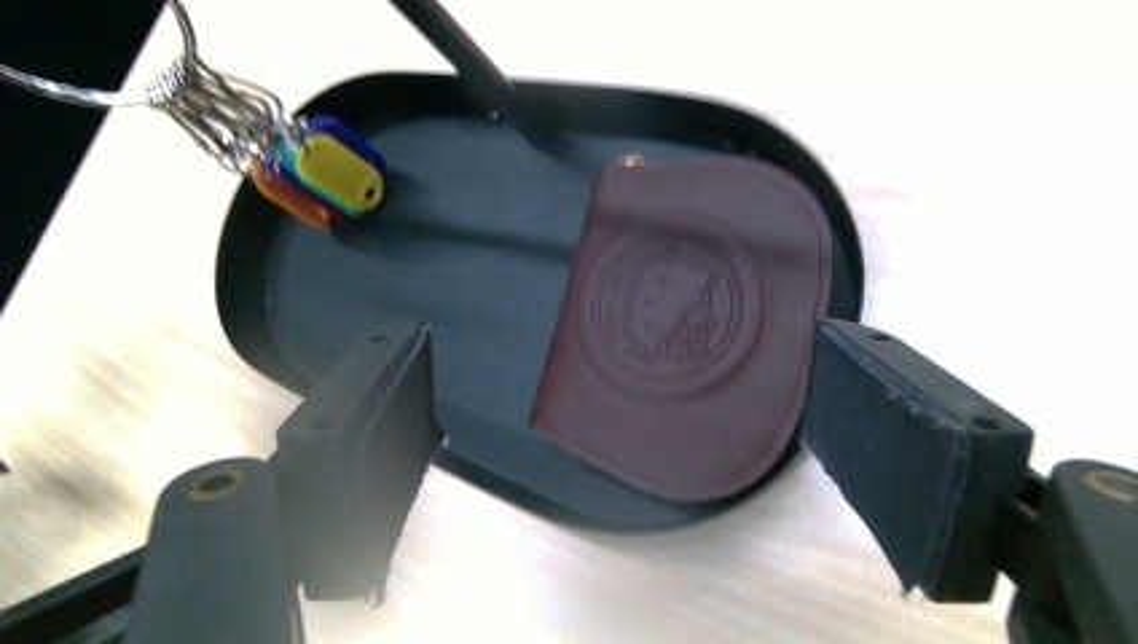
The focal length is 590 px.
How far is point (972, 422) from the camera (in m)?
0.07
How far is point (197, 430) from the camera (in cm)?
30.5
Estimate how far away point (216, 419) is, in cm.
30.1
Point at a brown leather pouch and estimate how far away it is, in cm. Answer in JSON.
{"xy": [685, 334], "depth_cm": 17.9}
